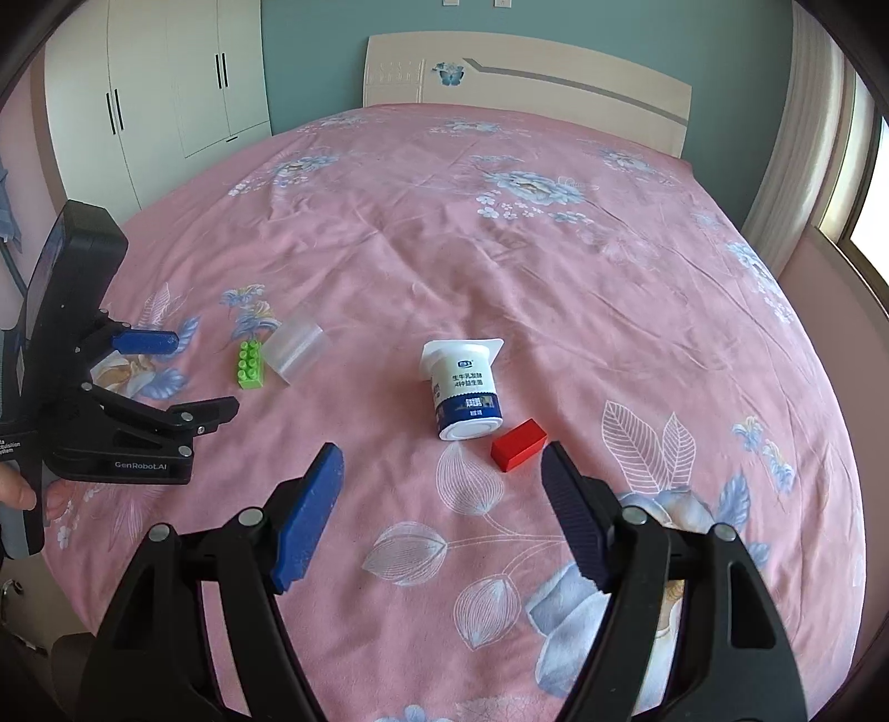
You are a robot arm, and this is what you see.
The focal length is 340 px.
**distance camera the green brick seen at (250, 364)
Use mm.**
281

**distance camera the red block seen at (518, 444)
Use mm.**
244

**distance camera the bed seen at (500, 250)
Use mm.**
440

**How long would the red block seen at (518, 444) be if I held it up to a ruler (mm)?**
45

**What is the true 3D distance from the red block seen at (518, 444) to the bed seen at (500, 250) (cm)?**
29.1

